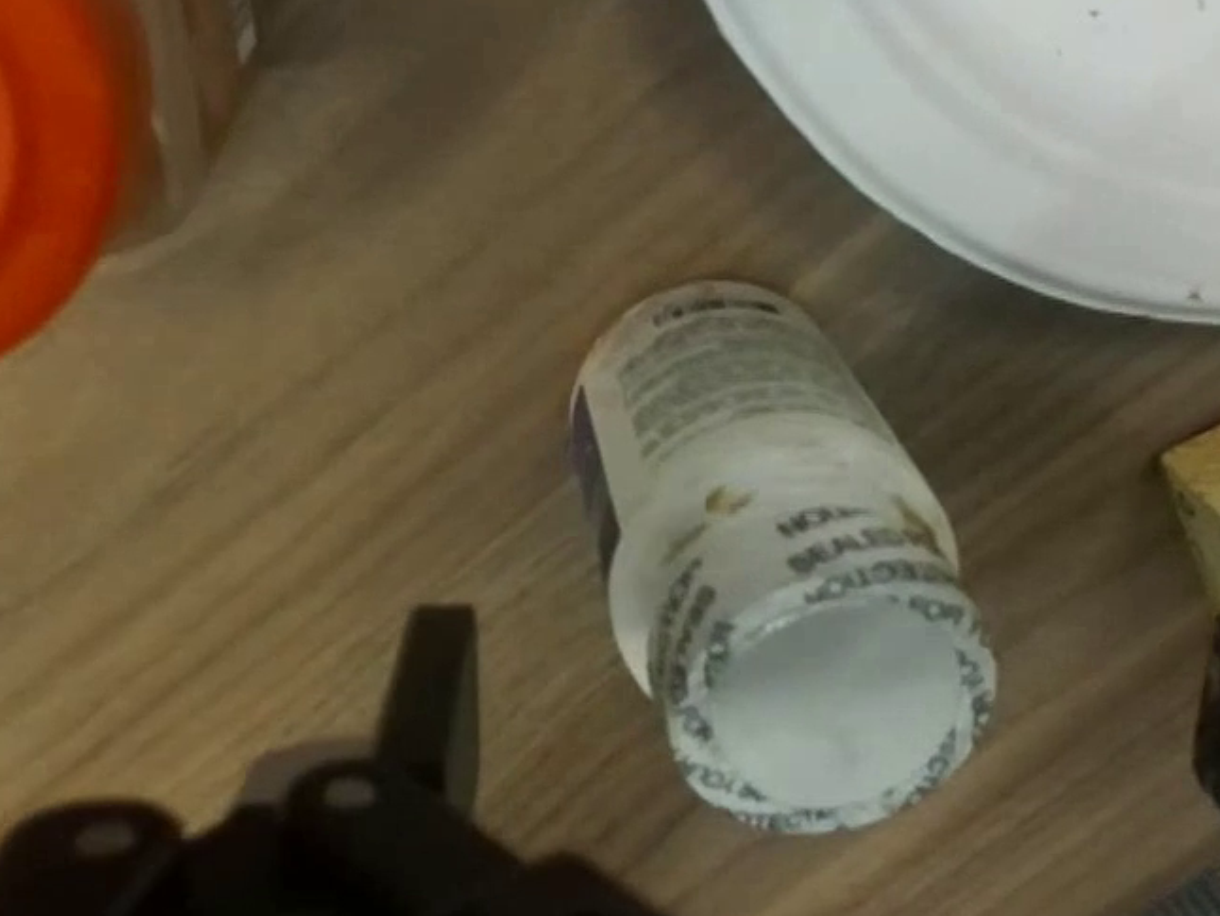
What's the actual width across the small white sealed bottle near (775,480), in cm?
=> 4.4
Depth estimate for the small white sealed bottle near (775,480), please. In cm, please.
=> 16.7
